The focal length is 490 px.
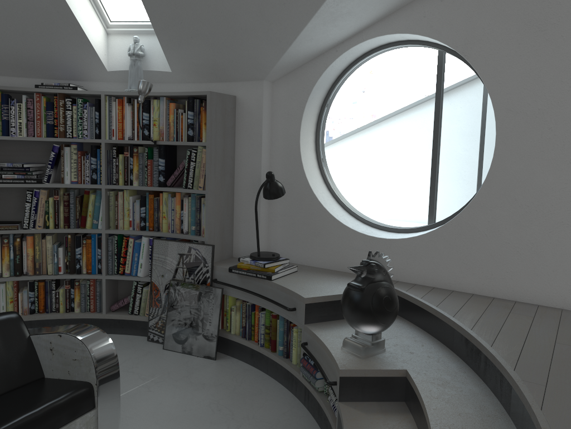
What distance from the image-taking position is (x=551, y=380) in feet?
6.79

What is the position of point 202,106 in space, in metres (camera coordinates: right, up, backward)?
(-0.65, 0.74, -3.91)

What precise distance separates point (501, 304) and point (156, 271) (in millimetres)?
2611

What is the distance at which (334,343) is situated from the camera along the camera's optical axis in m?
2.85

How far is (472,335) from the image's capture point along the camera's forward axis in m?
2.56

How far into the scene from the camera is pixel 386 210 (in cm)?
2374

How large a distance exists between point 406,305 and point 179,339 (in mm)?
1802

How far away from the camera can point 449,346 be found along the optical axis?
2817mm

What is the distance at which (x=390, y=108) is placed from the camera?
114ft

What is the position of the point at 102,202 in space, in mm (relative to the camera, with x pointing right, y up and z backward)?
(-1531, -24, -4144)

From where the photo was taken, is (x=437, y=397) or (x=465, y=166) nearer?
(x=437, y=397)

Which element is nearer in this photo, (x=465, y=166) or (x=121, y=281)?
(x=121, y=281)

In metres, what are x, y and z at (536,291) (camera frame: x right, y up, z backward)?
(1.59, -0.58, -3.13)

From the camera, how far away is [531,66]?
3.06m

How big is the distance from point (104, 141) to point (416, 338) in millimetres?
2866

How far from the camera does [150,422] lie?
2914 millimetres

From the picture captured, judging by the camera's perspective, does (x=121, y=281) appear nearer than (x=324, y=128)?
Yes

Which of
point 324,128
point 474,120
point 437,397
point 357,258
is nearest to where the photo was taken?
point 437,397

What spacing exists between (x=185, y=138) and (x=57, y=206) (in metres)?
1.23

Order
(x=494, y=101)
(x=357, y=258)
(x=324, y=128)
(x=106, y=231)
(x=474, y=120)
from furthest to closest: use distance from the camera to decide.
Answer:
(x=474, y=120)
(x=324, y=128)
(x=106, y=231)
(x=357, y=258)
(x=494, y=101)

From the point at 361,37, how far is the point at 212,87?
4.39ft

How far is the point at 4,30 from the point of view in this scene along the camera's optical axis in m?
3.77

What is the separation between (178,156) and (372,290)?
2.37 metres
